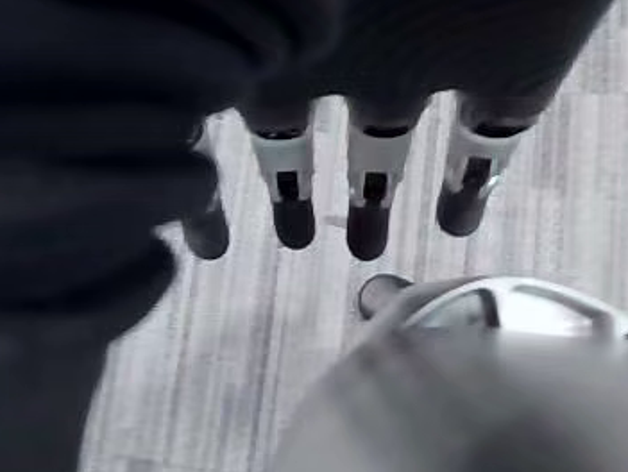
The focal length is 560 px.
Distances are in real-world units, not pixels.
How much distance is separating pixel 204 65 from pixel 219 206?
0.424 ft

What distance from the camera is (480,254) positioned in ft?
1.931

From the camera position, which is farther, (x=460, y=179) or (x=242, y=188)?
(x=242, y=188)

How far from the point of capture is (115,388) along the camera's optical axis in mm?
604

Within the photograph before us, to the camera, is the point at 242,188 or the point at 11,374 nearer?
the point at 11,374

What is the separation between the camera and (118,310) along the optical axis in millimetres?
71

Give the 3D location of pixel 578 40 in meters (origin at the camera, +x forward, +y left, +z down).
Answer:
(0.096, -0.043, -0.032)

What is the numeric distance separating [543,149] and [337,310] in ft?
0.914

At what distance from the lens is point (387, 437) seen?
0.142 meters

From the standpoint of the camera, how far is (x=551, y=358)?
0.418 feet

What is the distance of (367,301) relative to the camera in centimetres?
55.9

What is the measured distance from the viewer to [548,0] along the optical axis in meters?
0.082

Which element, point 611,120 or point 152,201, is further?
point 611,120

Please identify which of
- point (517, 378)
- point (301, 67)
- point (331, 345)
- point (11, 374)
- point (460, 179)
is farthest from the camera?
point (331, 345)

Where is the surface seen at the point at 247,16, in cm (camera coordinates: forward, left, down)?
(6.4, 0.7, -2.4)

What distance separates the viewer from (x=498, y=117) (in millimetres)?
127

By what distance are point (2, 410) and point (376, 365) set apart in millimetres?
122

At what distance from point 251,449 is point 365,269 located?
216 mm

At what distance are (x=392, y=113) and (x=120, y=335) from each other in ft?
0.243

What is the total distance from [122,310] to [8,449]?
0.83 inches

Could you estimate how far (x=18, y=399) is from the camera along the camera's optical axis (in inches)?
2.55

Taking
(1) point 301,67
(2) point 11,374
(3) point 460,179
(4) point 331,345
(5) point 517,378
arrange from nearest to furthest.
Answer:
(2) point 11,374, (1) point 301,67, (5) point 517,378, (3) point 460,179, (4) point 331,345

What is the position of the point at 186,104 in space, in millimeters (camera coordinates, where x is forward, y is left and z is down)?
(67, 15, -15)
